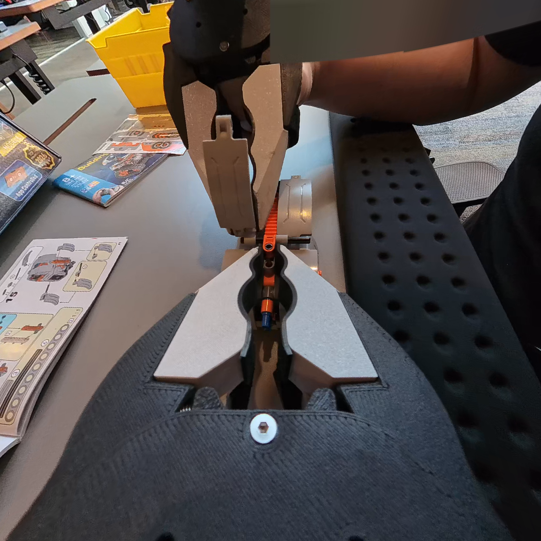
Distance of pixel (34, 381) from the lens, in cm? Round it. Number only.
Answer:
17
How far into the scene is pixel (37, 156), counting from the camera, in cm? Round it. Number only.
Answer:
30
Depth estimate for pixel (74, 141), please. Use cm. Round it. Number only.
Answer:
41
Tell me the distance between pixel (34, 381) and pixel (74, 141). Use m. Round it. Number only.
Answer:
0.43
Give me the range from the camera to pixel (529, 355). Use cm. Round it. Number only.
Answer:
16
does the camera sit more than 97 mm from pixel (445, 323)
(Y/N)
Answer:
Y
